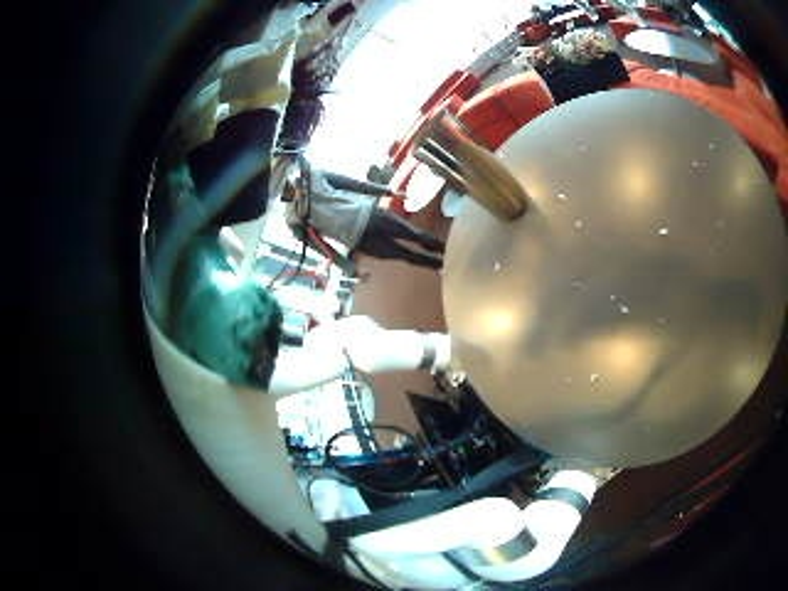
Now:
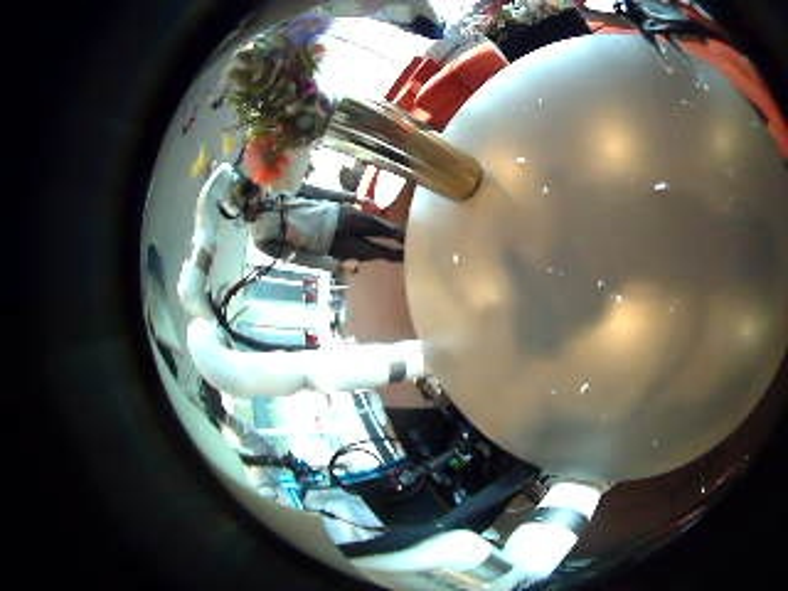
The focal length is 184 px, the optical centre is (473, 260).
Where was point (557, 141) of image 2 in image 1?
[594, 187]
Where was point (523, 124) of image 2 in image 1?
[567, 166]
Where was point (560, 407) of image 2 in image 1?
[573, 396]
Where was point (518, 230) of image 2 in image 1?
[555, 252]
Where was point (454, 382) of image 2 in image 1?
[479, 375]
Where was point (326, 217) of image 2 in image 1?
[360, 214]
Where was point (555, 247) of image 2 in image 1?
[583, 269]
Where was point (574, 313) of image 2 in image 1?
[593, 320]
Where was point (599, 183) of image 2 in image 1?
[621, 225]
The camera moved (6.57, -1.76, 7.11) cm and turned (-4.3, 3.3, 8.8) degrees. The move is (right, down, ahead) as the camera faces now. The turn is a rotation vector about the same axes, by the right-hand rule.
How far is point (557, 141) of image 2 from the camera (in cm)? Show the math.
In image 1: (594, 187)
Lens distortion: too large to triangulate
Depth ≈ 24.6 cm
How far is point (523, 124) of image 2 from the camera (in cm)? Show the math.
In image 1: (567, 166)
Lens distortion: too large to triangulate
Depth ≈ 29.5 cm
